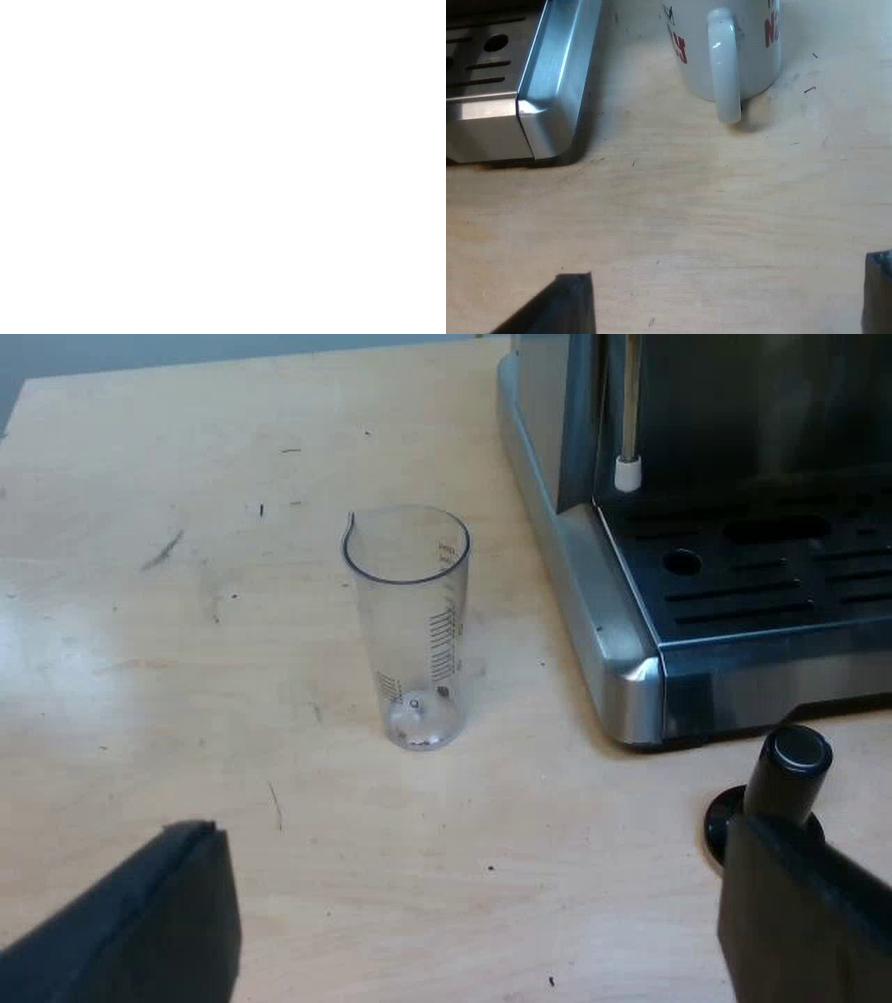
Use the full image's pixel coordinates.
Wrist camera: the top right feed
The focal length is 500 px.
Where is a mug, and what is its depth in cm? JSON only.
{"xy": [725, 30], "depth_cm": 30.0}
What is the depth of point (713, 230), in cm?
31.8
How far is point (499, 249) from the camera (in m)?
0.33
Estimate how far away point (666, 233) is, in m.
0.32
